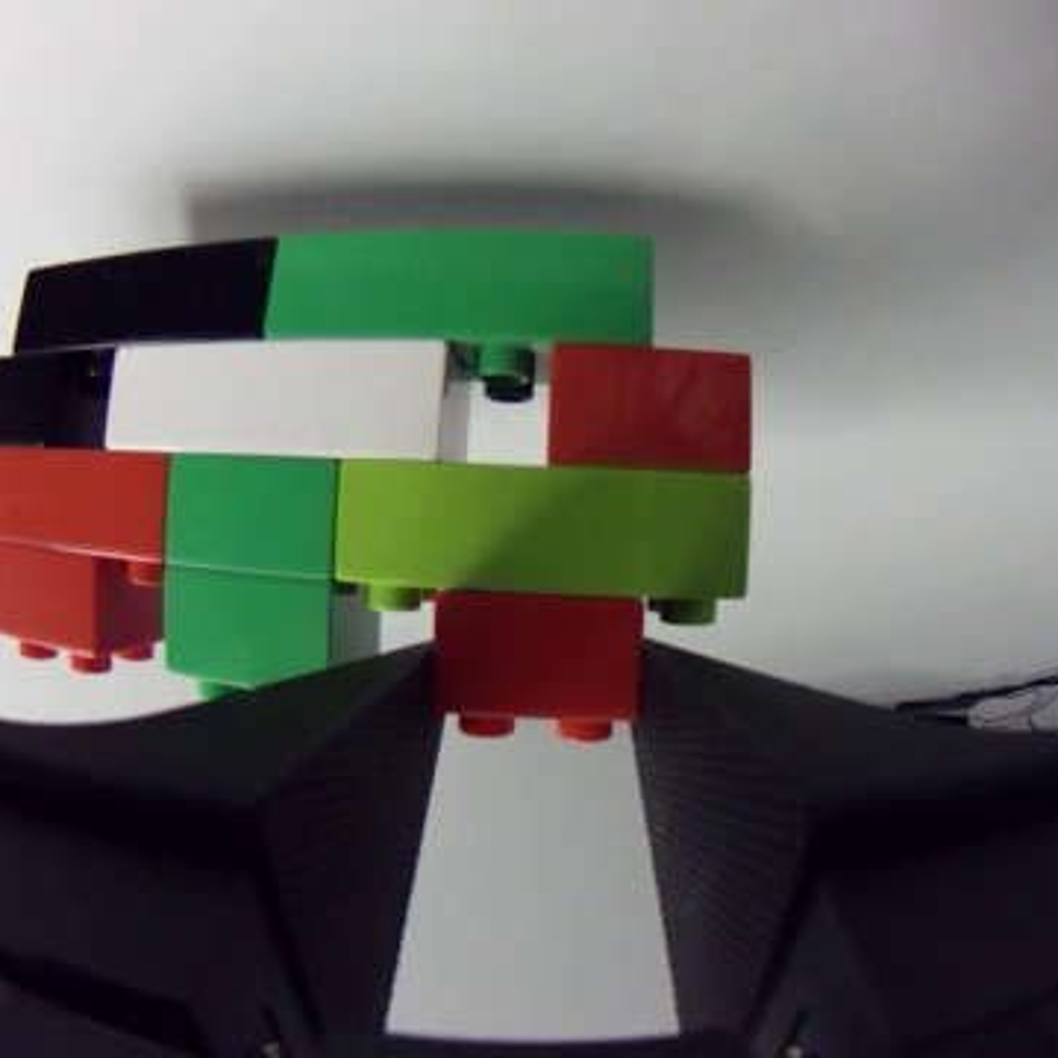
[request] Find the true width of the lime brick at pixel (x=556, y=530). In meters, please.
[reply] About 0.018m.
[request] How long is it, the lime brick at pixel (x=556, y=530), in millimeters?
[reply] It comes to about 63mm.
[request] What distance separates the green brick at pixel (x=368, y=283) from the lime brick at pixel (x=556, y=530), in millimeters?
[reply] Roughly 50mm.
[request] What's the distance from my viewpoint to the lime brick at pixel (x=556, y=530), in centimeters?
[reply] About 9.9cm.
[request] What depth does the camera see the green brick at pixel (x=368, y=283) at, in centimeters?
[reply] Its depth is about 10.3cm.
